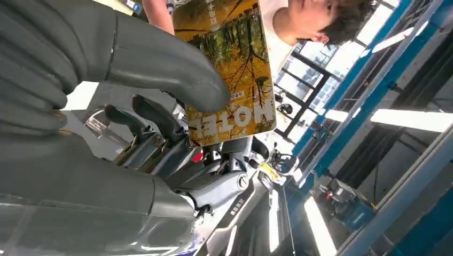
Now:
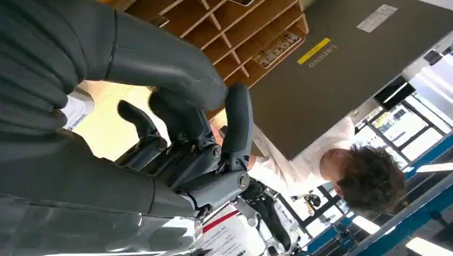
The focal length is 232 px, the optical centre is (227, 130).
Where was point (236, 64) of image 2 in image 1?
out of view
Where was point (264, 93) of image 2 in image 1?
out of view
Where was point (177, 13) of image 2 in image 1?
out of view
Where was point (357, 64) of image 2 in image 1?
out of view
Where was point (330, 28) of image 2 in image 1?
out of view
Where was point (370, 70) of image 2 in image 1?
out of view
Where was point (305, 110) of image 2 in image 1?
out of view
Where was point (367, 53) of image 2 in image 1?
out of view
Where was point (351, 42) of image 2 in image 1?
out of view
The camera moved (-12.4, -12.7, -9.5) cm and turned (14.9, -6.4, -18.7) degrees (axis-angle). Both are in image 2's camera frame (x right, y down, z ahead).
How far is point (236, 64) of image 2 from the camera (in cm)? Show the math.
Match in image 1: out of view, so can't triangulate
Depth: about 29.3 cm
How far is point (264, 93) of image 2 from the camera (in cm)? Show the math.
Match in image 1: out of view, so can't triangulate
Depth: about 45.1 cm
